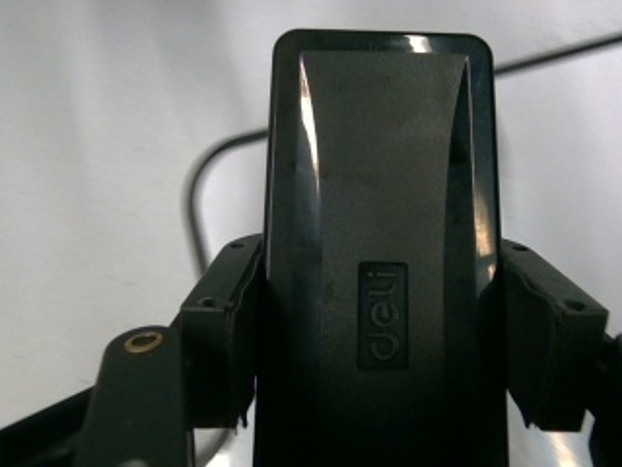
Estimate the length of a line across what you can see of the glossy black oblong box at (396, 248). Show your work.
True size ≈ 4.2 cm
Edge pixels: (265, 248), (496, 248)
Size in pixels = 496 - 265 = 231 px
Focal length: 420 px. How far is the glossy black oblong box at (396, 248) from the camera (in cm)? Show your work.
Depth = focal length · true size / size in pixels = 420 · 4.2 / 231 = 7.6 cm
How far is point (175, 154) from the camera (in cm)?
12.5
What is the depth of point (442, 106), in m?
0.08
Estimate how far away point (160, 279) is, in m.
0.12
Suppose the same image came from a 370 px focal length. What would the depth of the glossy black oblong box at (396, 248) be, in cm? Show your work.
Depth = focal length · true size / size in pixels = 370 · 4.2 / 231 = 6.7 cm
